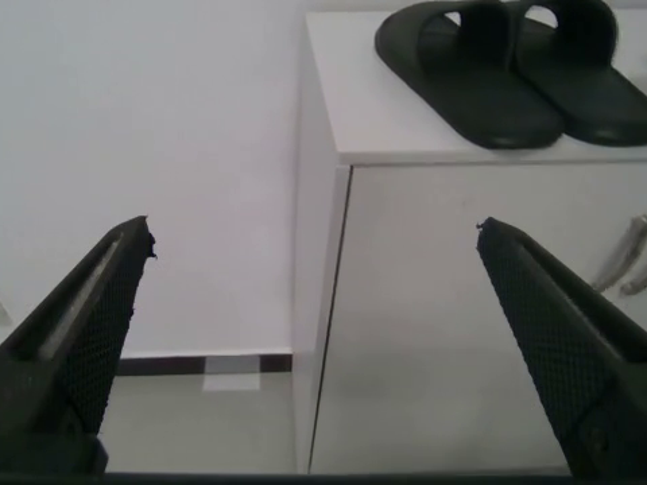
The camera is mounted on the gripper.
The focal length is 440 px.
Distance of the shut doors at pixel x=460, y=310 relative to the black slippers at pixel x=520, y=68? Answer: The distance is about 16.8 centimetres.
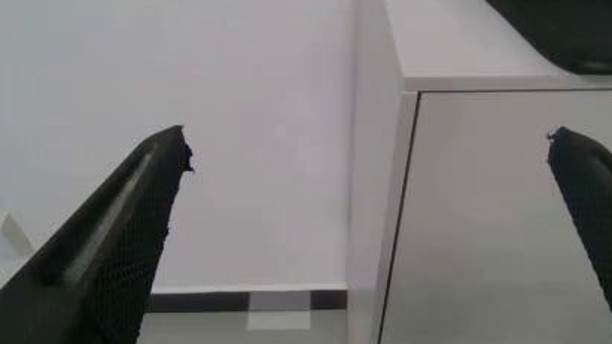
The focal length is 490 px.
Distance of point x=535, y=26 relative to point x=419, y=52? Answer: The distance is about 5.8 centimetres.
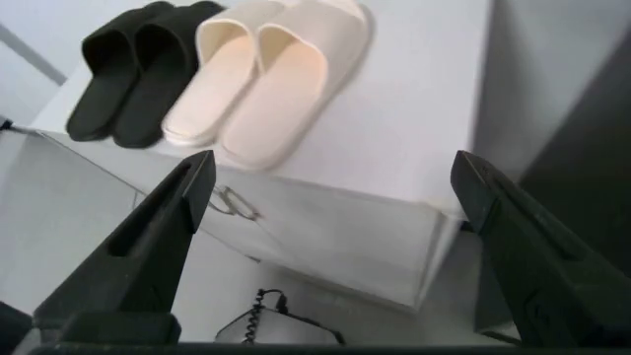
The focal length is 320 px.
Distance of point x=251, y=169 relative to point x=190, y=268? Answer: The distance is about 77.4 centimetres.
